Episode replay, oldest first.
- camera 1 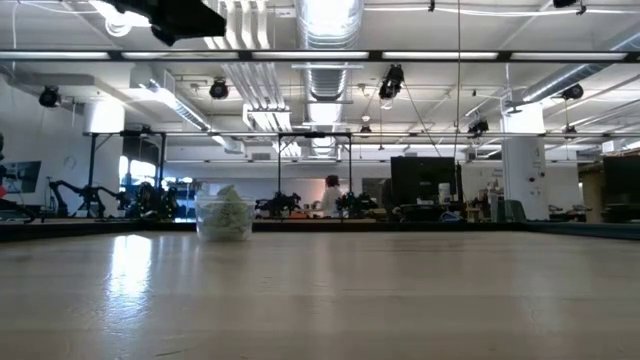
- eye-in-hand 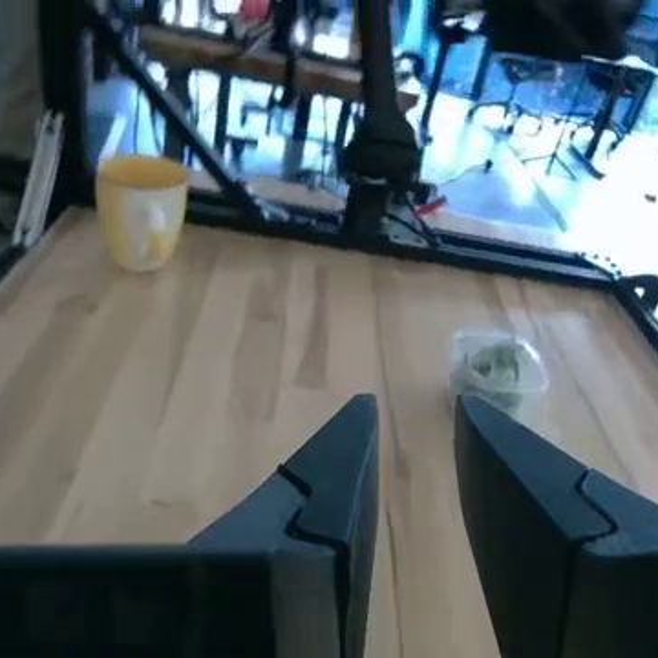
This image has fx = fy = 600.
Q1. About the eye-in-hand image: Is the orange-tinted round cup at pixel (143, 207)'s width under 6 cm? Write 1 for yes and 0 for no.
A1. 0

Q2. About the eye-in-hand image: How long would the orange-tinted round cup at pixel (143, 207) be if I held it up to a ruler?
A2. 12 cm

